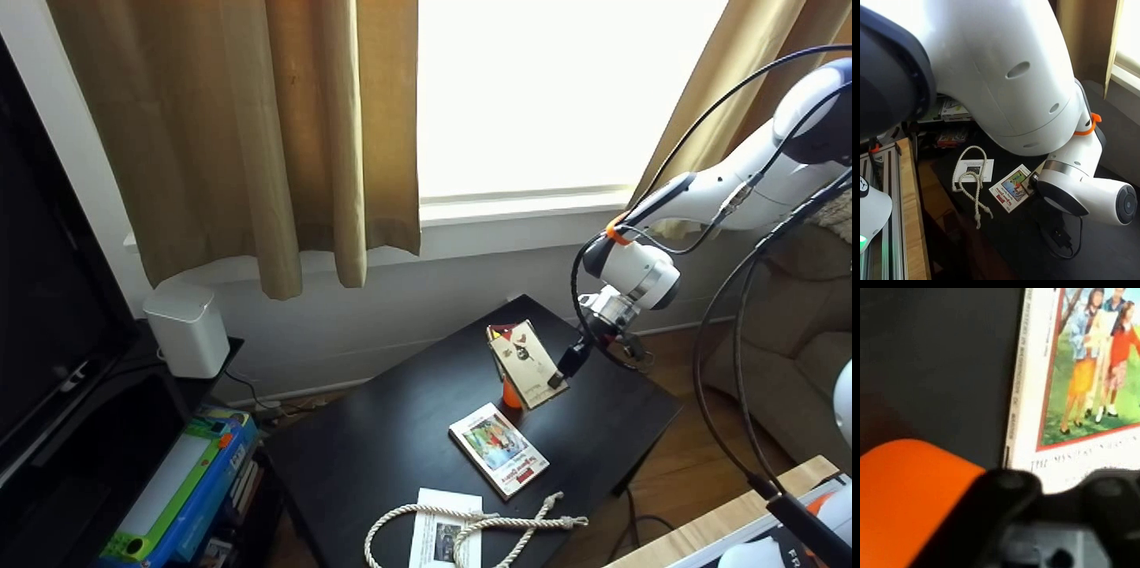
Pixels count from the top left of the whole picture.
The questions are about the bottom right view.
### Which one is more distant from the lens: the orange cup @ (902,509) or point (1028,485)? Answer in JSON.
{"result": "orange cup @ (902,509)"}

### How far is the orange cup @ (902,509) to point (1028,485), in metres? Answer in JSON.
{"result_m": 0.133}

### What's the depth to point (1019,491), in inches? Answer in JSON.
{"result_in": 4.9}

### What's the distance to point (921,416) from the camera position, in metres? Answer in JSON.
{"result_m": 0.299}

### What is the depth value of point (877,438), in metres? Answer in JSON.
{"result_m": 0.290}

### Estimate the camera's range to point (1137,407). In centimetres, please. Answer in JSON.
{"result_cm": 37.1}

